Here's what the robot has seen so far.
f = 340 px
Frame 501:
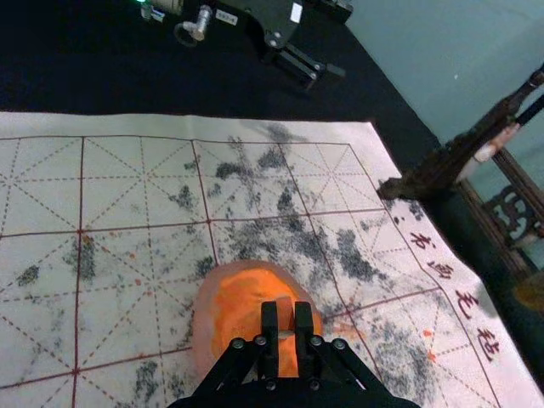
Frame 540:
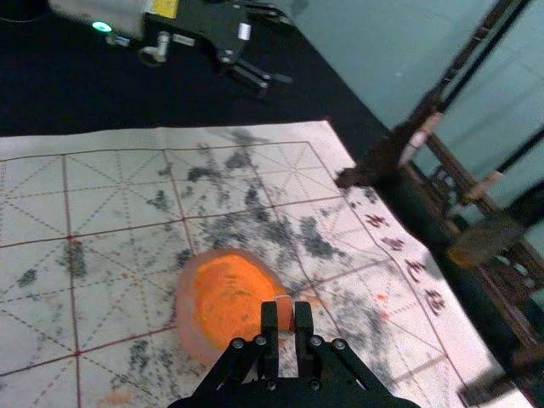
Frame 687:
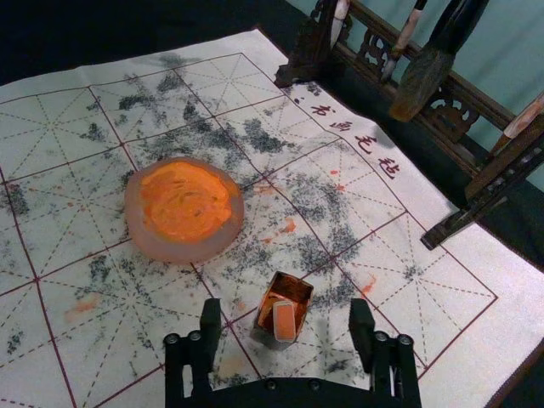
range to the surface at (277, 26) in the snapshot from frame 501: 11 inches
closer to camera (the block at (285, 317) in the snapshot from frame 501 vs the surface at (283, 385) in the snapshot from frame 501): the surface at (283, 385) in the snapshot from frame 501
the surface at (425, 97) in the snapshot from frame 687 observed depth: 11 inches
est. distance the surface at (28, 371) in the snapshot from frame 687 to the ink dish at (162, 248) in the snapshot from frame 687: 4 inches
